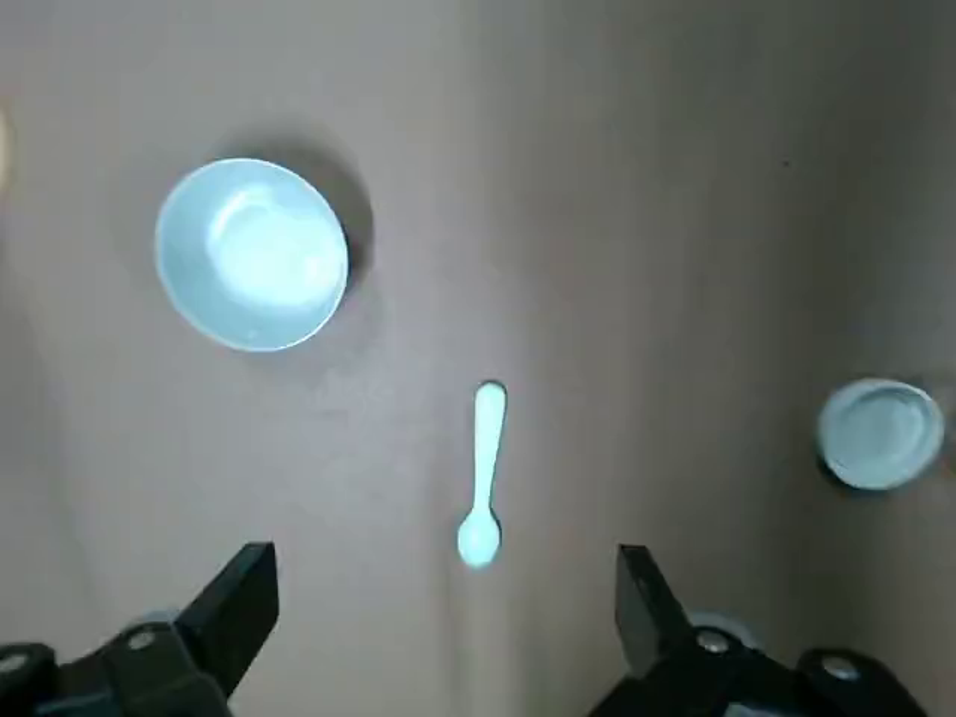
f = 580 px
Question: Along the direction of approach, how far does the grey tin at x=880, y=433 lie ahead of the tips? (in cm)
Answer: 28.3 centimeters

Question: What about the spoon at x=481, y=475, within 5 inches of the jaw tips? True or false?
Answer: false

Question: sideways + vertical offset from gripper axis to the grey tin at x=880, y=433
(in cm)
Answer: 30.7 centimeters to the right / 3.6 centimeters down

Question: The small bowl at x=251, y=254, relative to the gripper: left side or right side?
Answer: left

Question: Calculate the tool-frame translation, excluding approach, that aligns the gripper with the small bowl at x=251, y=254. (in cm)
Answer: 15.5 centimeters to the left / 9.6 centimeters up

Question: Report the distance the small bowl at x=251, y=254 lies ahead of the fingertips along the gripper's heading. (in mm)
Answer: 256 millimeters

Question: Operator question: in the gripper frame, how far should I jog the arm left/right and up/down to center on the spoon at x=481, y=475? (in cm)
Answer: 0.4 centimeters to the right / 7.1 centimeters down

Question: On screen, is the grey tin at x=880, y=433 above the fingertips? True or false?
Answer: true

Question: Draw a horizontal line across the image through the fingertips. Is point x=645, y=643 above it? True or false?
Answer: false

